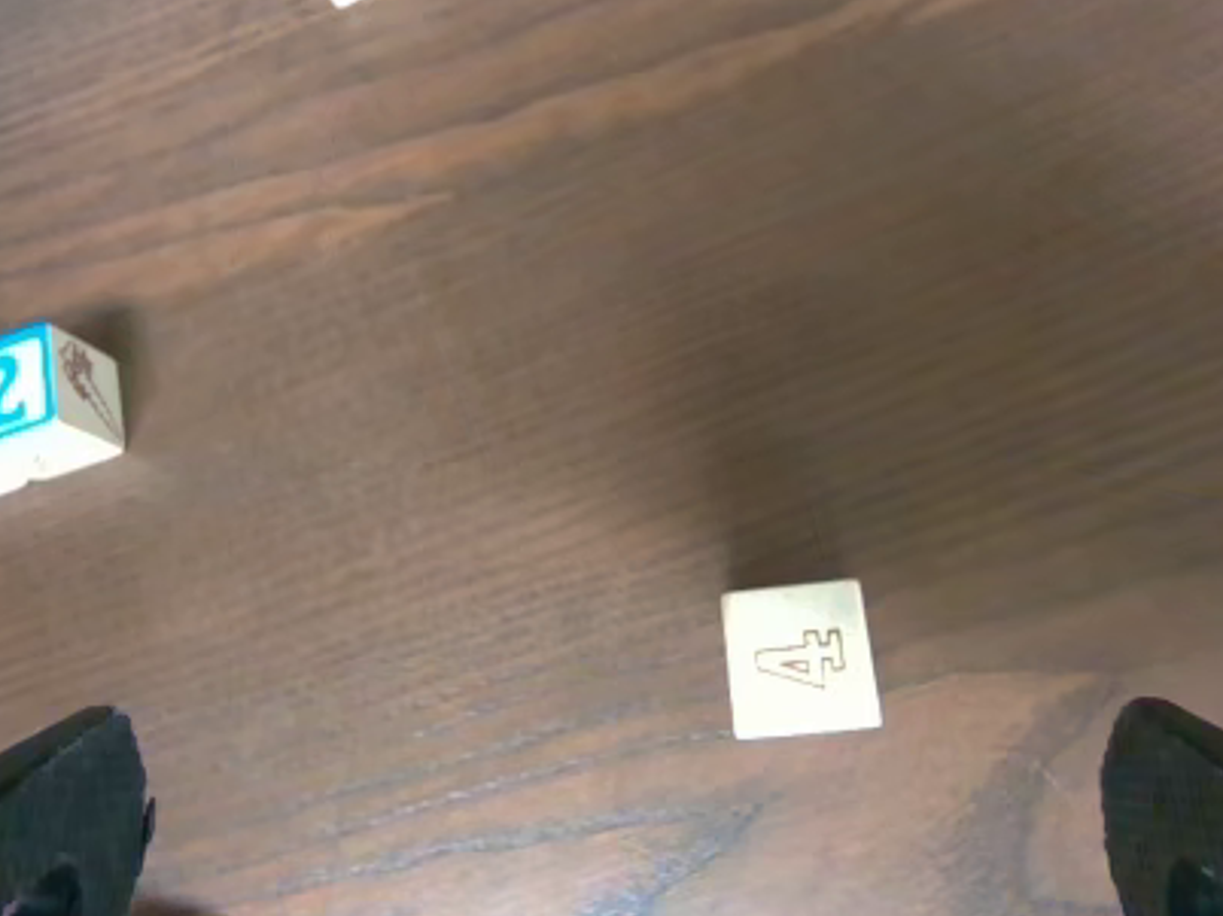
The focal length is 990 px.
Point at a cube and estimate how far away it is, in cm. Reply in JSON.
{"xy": [31, 381], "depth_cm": 25.6}
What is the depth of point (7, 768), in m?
0.08
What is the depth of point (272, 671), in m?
0.25
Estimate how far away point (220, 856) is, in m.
0.24
